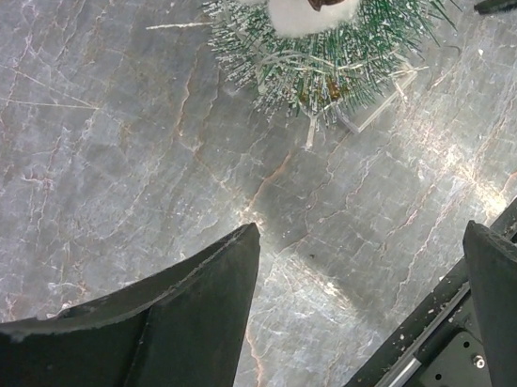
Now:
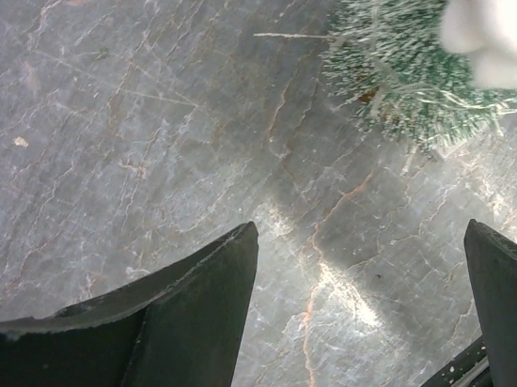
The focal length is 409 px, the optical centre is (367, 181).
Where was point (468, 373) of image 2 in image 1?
[418, 338]
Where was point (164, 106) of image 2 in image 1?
[62, 113]
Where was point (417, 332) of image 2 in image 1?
[359, 305]
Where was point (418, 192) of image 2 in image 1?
[340, 166]
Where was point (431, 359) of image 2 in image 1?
[377, 329]
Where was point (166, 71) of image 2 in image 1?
[58, 77]
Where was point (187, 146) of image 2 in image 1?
[93, 150]
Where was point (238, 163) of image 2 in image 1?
[150, 162]
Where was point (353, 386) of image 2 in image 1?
[303, 367]
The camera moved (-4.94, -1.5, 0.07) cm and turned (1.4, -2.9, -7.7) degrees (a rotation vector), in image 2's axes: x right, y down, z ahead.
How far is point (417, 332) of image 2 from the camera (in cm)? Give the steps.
In image 1: (359, 305)
Lens distortion: small
Corrected for the turn = (359, 305) rotated by (-1.4, 2.9, 7.7) degrees = (362, 315)
Parallax in x = 362 - 417 = -55 px
Pixels from centre = 362 - 367 = -5 px
Depth = (focal length * move right - pixels from centre * move ahead) / parallax = (409 * (-4.94) - (-5) * 0.07) / (-55) = (-2020.46 - (-0.35)) / (-55) = -2020.11 / (-55) = 36.7 cm
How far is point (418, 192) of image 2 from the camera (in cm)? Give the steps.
In image 1: (340, 166)
Lens distortion: small
Corrected for the turn = (340, 166) rotated by (-1.4, 2.9, 7.7) degrees = (362, 174)
Parallax in x = 362 - 418 = -56 px
Pixels from centre = 362 - 367 = -5 px
Depth = (focal length * move right - pixels from centre * move ahead) / parallax = (409 * (-4.94) - (-5) * 0.07) / (-56) = (-2020.46 - (-0.35)) / (-56) = -2020.11 / (-56) = 36.1 cm
